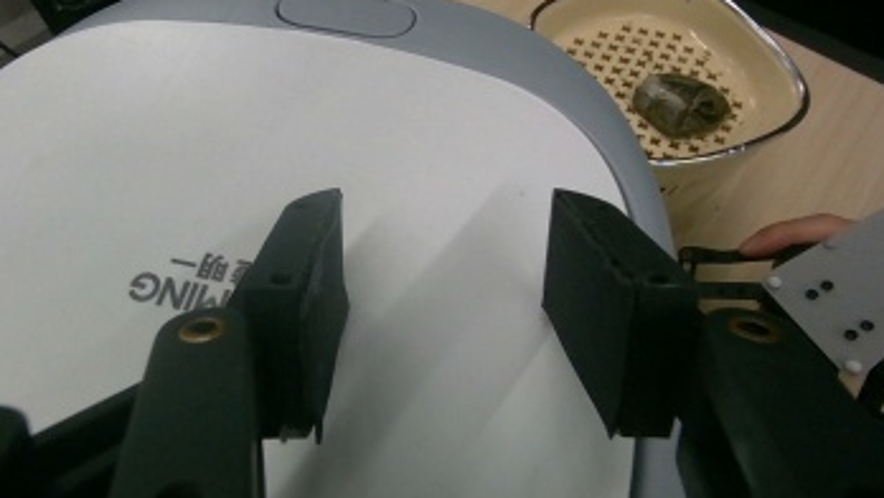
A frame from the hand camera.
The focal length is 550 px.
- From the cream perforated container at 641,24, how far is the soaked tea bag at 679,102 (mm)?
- approx. 86 mm
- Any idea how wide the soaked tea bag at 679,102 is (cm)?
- approx. 5.1 cm
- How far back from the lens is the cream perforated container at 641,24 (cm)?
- approx. 37.4 cm
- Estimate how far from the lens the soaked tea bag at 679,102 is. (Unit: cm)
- approx. 31.7 cm
